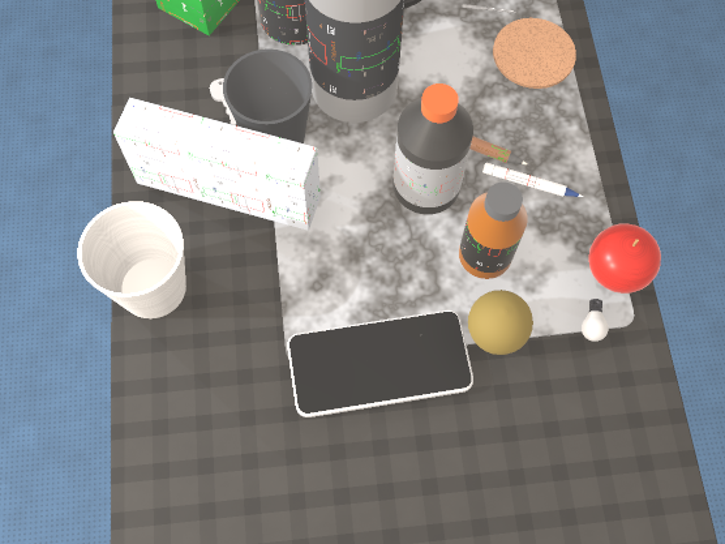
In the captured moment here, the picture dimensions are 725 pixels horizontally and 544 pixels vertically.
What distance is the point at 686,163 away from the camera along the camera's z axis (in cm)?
195.6

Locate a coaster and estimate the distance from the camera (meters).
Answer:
(533, 52), 0.918 meters

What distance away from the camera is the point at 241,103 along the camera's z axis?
0.839 meters

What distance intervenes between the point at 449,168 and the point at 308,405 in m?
0.238

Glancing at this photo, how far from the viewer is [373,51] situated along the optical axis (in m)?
0.786

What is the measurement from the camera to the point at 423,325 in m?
0.797

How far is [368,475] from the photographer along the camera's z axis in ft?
2.482

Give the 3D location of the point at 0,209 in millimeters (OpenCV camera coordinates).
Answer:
(-767, -133, 1896)

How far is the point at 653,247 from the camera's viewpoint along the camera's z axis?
0.780m

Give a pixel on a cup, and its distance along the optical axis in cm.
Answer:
(136, 257), 81.8 cm

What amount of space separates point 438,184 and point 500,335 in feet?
0.483

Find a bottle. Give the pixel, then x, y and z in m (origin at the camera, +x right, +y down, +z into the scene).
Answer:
[432, 150], at (0.059, -0.102, 0.750)

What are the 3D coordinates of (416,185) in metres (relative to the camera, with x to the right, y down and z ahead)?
(0.049, -0.078, 0.802)

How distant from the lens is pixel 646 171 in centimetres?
194.7

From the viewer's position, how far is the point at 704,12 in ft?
6.942
